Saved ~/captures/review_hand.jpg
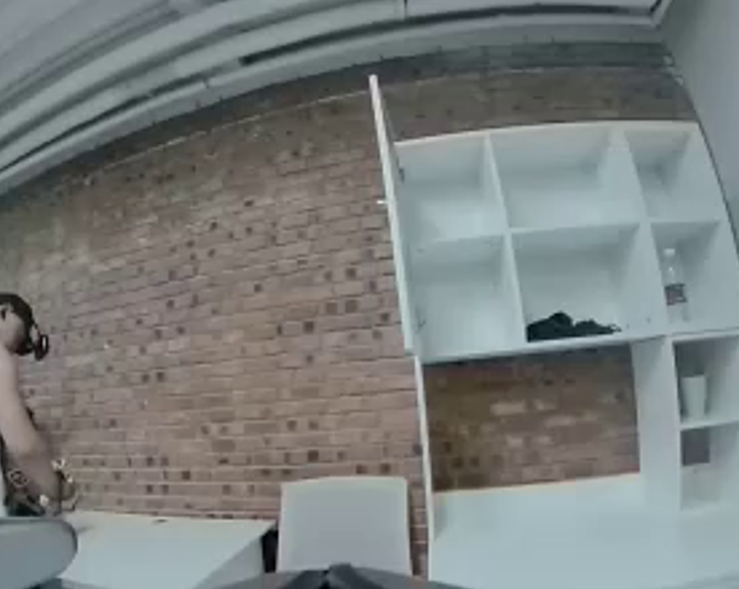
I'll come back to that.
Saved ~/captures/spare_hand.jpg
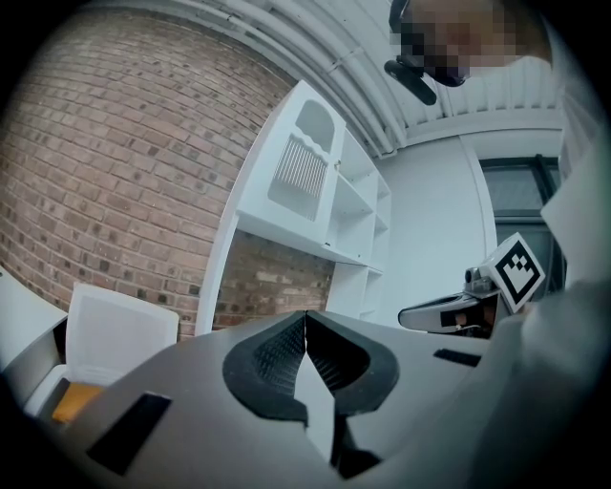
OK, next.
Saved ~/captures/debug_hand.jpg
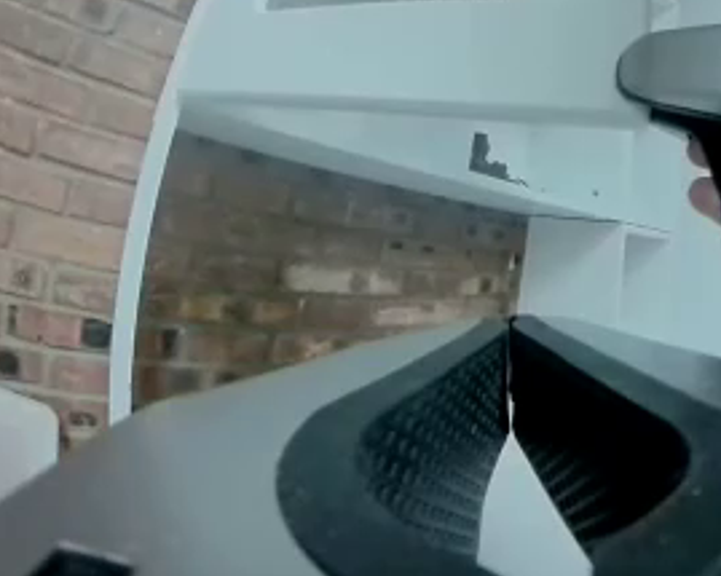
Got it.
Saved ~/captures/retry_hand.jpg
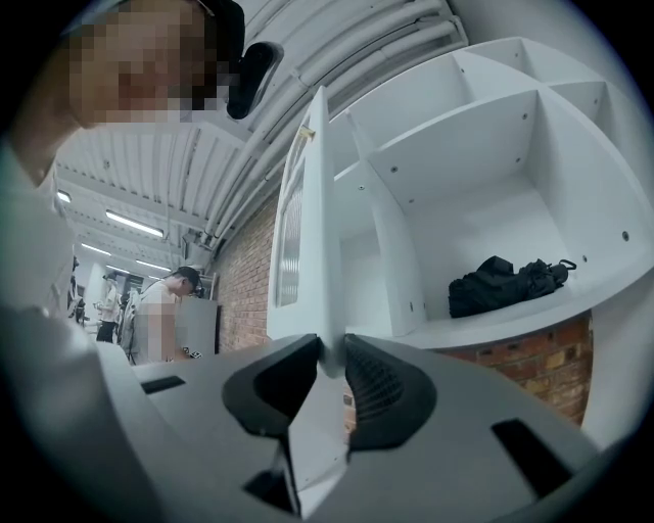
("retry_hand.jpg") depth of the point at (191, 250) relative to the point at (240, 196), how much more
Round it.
1.2 m
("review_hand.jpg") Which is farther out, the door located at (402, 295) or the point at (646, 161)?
the point at (646, 161)
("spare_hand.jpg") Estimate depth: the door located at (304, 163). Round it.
0.4 m
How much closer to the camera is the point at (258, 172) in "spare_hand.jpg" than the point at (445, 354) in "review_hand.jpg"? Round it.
0.8 m
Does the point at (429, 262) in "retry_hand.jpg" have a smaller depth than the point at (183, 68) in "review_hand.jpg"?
yes
